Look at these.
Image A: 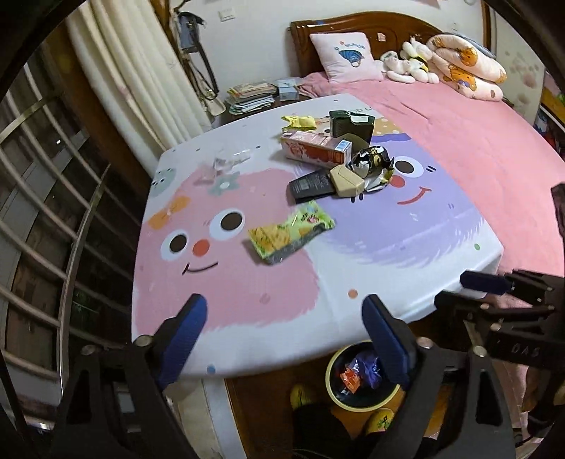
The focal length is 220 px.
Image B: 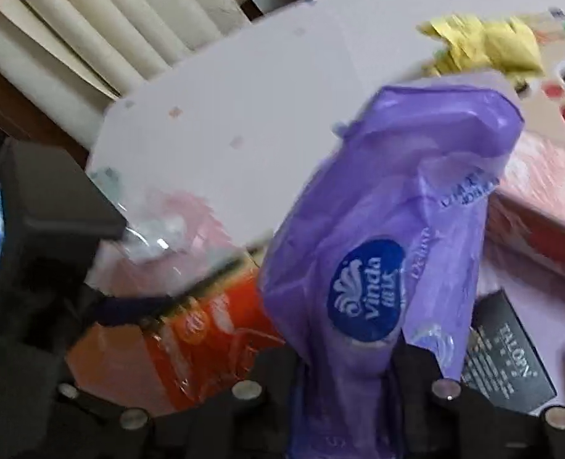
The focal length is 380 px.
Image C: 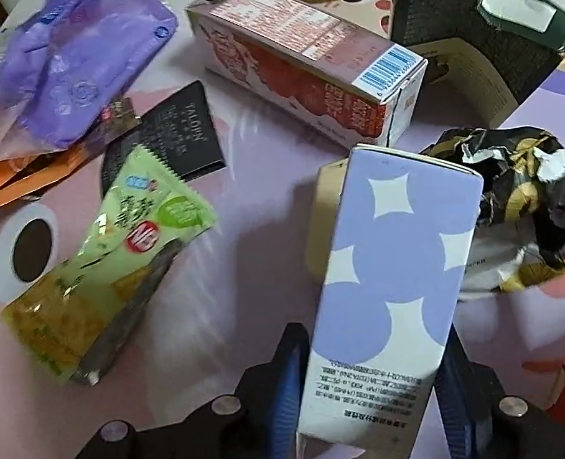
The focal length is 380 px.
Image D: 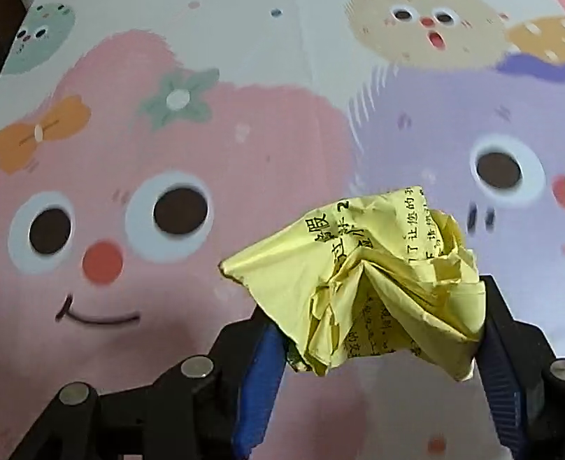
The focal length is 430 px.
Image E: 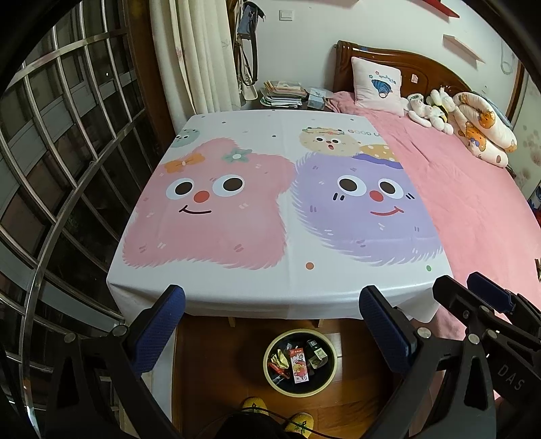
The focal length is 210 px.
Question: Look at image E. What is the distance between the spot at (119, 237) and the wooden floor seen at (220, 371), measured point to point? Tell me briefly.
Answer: 671 millimetres or so.

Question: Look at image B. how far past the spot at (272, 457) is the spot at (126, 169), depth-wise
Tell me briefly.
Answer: 301 millimetres more distance.

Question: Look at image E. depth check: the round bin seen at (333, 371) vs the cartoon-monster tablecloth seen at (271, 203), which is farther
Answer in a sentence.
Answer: The round bin is the more distant one.

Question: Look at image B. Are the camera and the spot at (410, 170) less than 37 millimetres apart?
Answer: no

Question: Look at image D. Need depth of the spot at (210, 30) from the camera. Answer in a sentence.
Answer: I'd say 376 millimetres.

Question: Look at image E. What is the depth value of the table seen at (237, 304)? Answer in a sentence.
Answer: I'd estimate 288 millimetres.

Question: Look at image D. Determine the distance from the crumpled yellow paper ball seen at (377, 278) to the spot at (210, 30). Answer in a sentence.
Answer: My estimate is 356 millimetres.

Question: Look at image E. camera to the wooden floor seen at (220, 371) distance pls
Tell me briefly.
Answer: Looks like 718 millimetres.

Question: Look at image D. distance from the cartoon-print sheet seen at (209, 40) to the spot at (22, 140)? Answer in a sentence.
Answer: It comes to 199 millimetres.

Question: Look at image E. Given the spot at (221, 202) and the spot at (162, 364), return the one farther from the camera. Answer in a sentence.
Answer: It would be the spot at (162, 364).

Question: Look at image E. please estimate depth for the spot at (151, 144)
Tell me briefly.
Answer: Close to 728 millimetres.

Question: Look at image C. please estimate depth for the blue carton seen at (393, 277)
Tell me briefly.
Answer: Approximately 91 millimetres.

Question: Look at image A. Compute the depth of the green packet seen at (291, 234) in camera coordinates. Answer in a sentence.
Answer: It's 308 millimetres away.

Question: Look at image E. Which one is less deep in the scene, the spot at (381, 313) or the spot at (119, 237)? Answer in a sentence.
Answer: The spot at (381, 313) is closest.

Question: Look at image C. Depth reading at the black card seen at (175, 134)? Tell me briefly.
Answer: About 201 millimetres from the camera.

